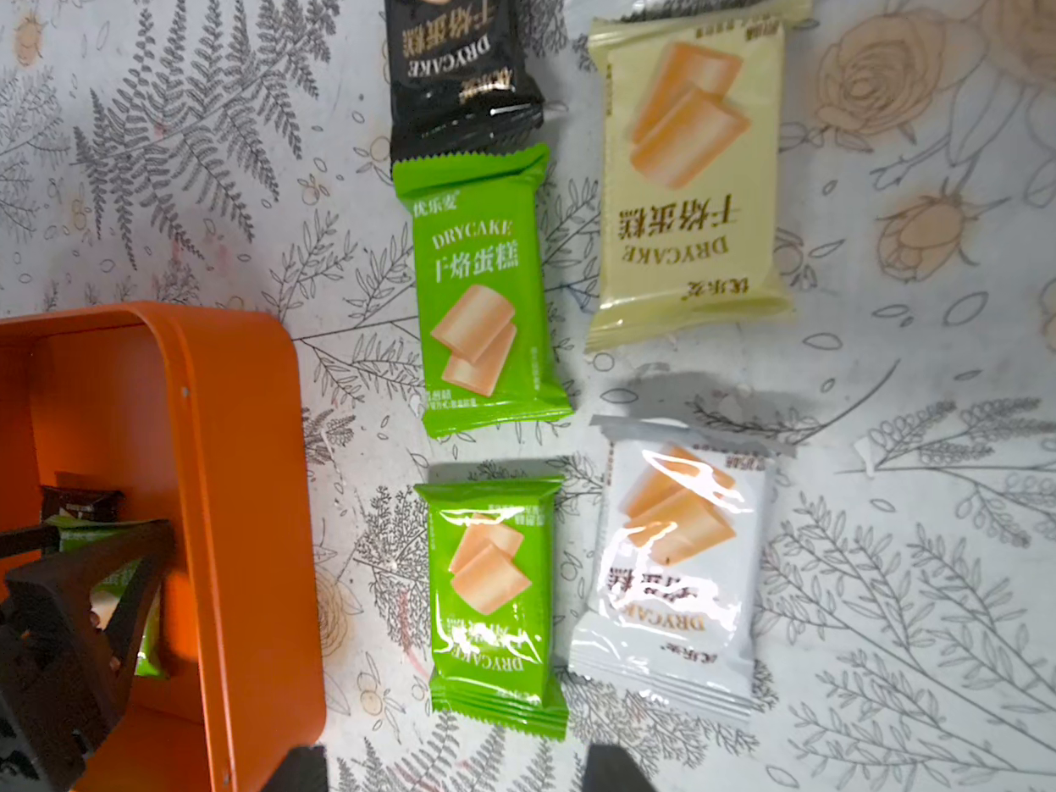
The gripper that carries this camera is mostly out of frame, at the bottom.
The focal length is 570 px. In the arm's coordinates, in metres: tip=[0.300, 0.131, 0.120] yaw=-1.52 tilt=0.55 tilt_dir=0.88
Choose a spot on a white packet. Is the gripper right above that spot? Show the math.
White packet: at (662, 630)
Where the gripper would land: (589, 583)
Error right in the image: about 0.025 m
Error up in the image: about -0.006 m
Image right, in the arm's axes = (cos(yaw), sin(yaw)) = (cos(-1.52), sin(-1.52)) = (0.051, -0.999)
Image up, in the arm's axes = (-sin(yaw), cos(yaw)) = (0.999, 0.051)
Move = error right * image right + error up * image up = 0.025 * (0.051, -0.999) + (-0.006) * (0.999, 0.051) = (-0.005, -0.025) m
Goal = tip + move = (0.300, 0.131) + (-0.005, -0.025) = (0.295, 0.106) m
Length of the move = sqrt((-0.005)^2 + (-0.025)^2) = 0.025 m
Lined up (within 0.02 m)? 0.025 >= 0.02, so no
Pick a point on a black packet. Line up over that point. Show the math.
Black packet: at (465, 97)
Where the gripper would land: (589, 583)
Error right in the image: about -0.036 m
Error up in the image: about 0.142 m
Image right, in the arm's axes = (cos(yaw), sin(yaw)) = (cos(-1.52), sin(-1.52)) = (0.051, -0.999)
Image up, in the arm's axes = (-sin(yaw), cos(yaw)) = (0.999, 0.051)
Move = error right * image right + error up * image up = -0.036 * (0.051, -0.999) + 0.142 * (0.999, 0.051) = (0.140, 0.043) m
Goal = tip + move = (0.300, 0.131) + (0.140, 0.043) = (0.440, 0.174) m
Length of the move = sqrt(0.140^2 + 0.043^2) = 0.146 m
Lined up before moving (within 0.02 m)? 0.146 >= 0.02, so no
